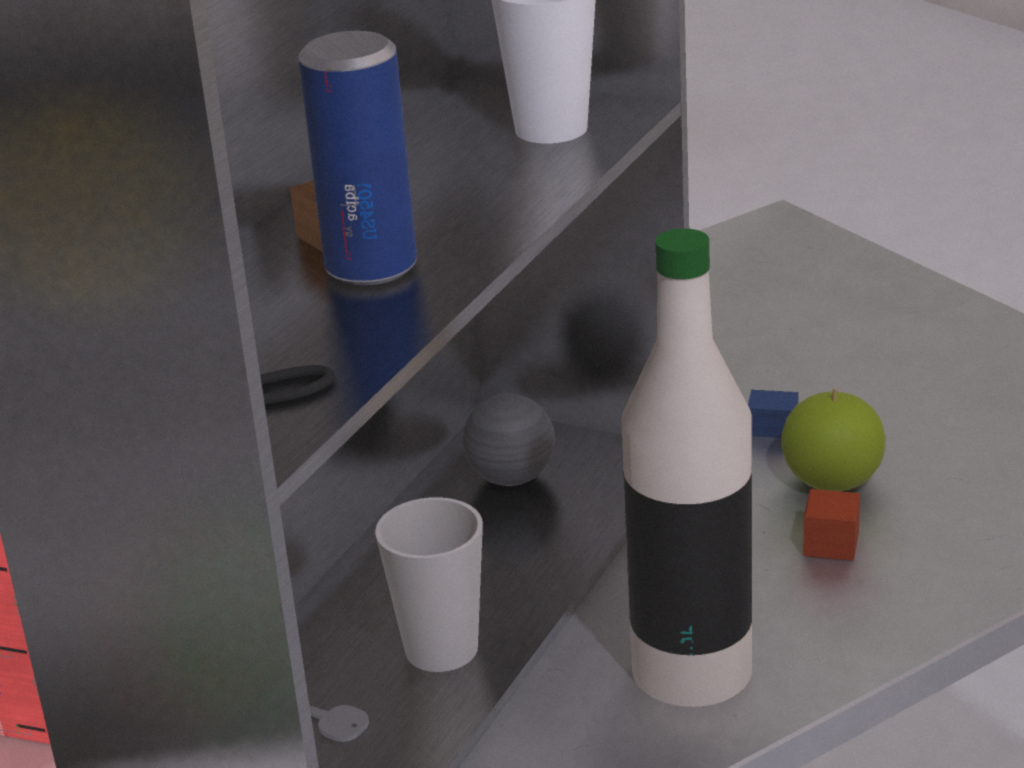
- the camera and the cup at pixel <434, 581> more than 0.5 m apart?
[A] No
[B] Yes
- B
- Let me know the depth of the can at pixel <358, 156>.
[A] 9.0 m
[B] 2.1 m
[C] 4.4 m
[D] 1.0 m
- D
- How far into the scene is the surface at <648, 326>, counting from the camera?
[A] 1.4 m
[B] 0.6 m
- A
- What is the distance between the camera and the block at pixel <770, 411>?
[A] 1.4 m
[B] 14.8 m
[C] 6.8 m
[D] 3.1 m
- A
- Please estimate how far the block at pixel <770, 411> lies from the cup at pixel <434, 581>.
[A] 0.4 m
[B] 0.2 m
[C] 0.6 m
- A
- Find the distance between the bottle at pixel <688, 497> and the camera.
[A] 2.0 m
[B] 1.1 m
- B
